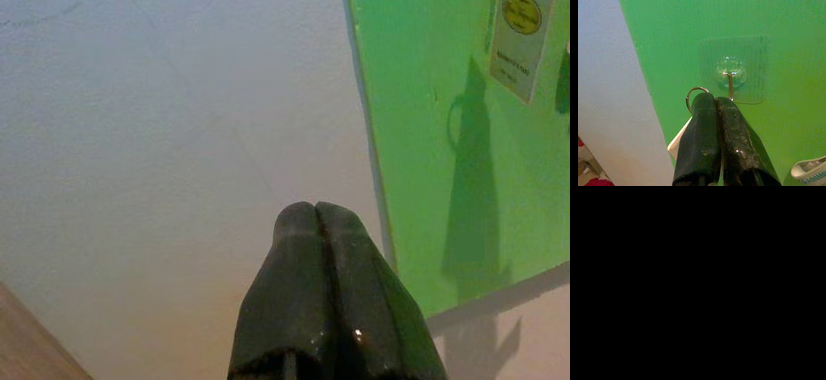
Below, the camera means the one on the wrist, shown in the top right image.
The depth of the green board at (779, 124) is 5 inches.
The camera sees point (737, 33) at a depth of 5 inches.
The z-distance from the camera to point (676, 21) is 5 inches.
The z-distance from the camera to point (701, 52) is 5 inches.
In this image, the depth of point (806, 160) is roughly 6 inches.
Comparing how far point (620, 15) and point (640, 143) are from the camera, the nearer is point (620, 15).
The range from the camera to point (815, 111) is 5 inches.
